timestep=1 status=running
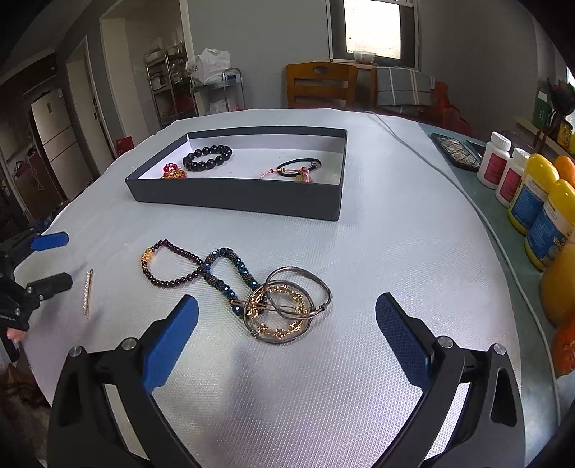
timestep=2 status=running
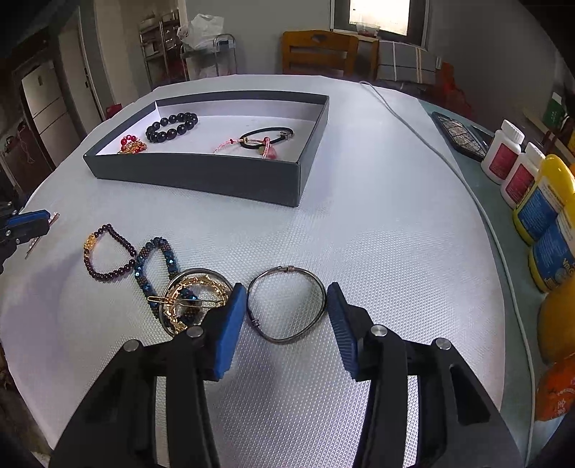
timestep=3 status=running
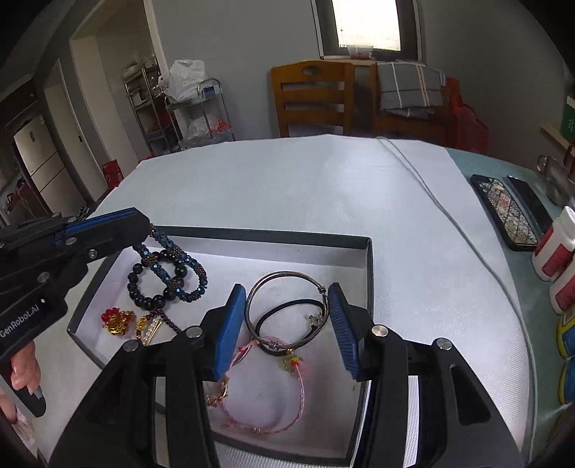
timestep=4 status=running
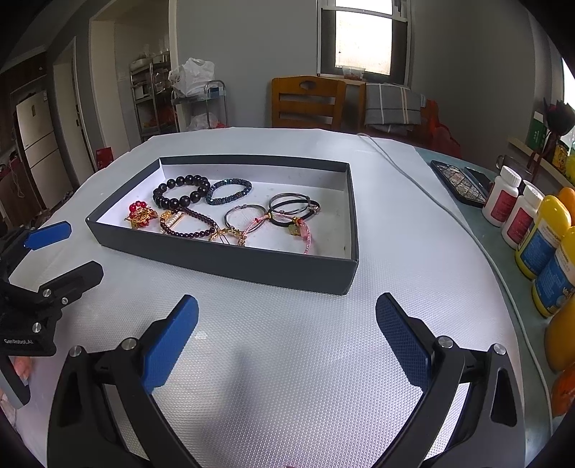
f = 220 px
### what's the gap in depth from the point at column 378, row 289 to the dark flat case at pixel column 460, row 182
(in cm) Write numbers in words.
Fifteen centimetres.

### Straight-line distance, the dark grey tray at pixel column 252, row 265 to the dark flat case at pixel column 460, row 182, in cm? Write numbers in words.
Forty-one centimetres.

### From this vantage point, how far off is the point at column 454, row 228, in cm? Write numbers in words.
Twenty-three centimetres.

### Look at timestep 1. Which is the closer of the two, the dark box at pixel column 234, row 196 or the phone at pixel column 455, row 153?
The dark box.

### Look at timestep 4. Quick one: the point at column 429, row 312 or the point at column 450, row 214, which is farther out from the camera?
The point at column 450, row 214.

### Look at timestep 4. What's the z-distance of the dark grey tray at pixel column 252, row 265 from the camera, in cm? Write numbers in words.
Sixteen centimetres.

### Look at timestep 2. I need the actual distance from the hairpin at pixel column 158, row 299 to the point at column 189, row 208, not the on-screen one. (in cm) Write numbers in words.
Eight centimetres.

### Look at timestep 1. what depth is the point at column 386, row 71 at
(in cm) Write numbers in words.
Eighty centimetres.

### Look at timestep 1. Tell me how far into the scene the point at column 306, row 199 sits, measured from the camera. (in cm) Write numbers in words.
Twenty centimetres.

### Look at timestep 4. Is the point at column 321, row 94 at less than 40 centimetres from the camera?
No.

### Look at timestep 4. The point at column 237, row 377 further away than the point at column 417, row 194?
No.

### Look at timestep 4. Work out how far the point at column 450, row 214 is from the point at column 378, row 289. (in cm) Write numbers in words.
Nineteen centimetres.

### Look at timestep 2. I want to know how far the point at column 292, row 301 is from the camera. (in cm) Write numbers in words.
Thirteen centimetres.

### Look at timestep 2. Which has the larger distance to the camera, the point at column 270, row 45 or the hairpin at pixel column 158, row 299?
The point at column 270, row 45.

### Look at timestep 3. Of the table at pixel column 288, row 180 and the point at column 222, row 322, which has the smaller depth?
The point at column 222, row 322.

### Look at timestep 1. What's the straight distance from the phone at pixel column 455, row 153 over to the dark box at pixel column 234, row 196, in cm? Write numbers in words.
Forty-one centimetres.

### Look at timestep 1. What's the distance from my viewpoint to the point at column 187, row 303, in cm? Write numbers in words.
Ten centimetres.

